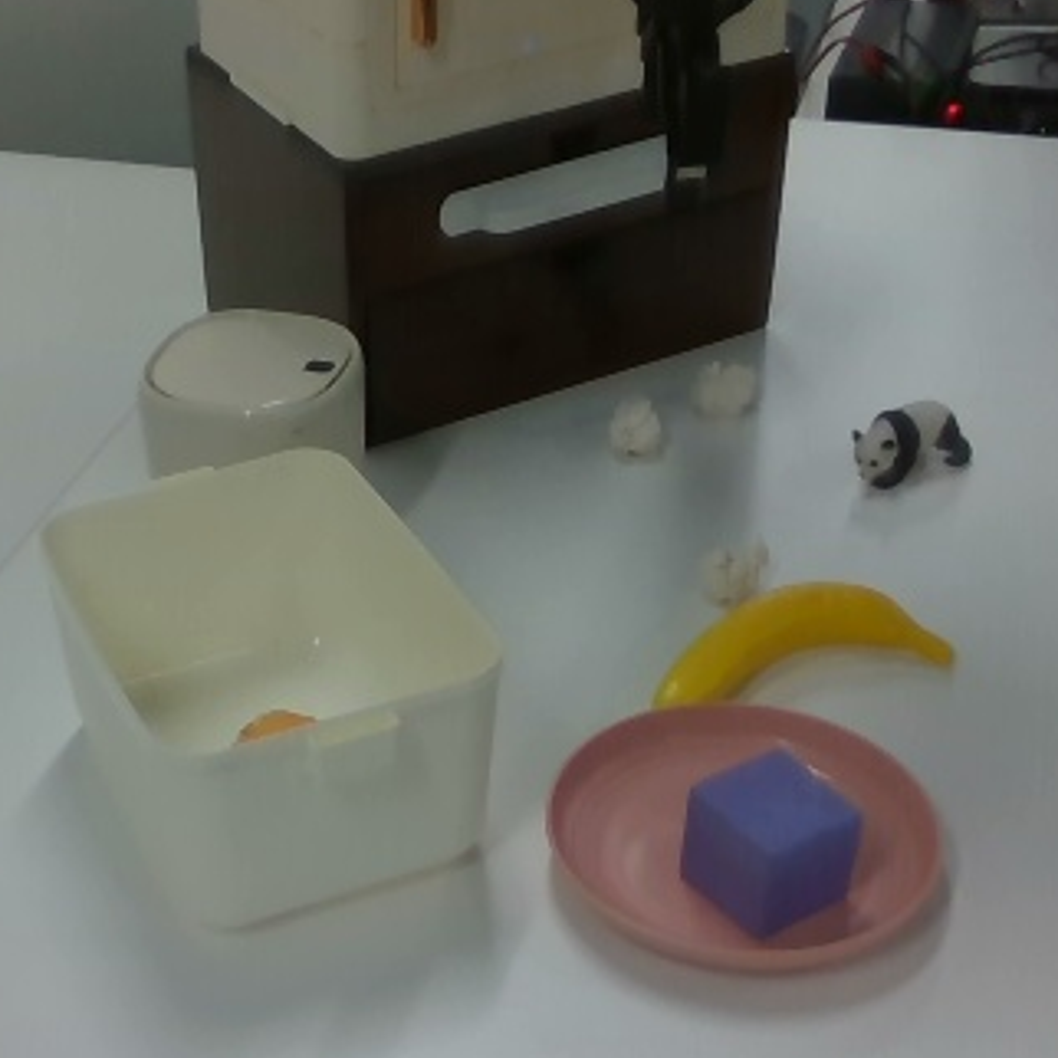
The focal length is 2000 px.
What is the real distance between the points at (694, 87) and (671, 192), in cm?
8.8
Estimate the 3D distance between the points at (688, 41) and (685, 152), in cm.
6.2
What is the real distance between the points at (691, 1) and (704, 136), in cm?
8.3
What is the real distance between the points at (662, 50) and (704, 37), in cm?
3.2
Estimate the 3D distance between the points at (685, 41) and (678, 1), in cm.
2.5
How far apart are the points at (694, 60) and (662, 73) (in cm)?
3.3
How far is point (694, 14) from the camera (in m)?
1.128
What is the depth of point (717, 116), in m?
1.141
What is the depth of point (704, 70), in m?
1.127
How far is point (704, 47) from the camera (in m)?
1.147
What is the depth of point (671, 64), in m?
1.166
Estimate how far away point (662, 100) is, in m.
1.171
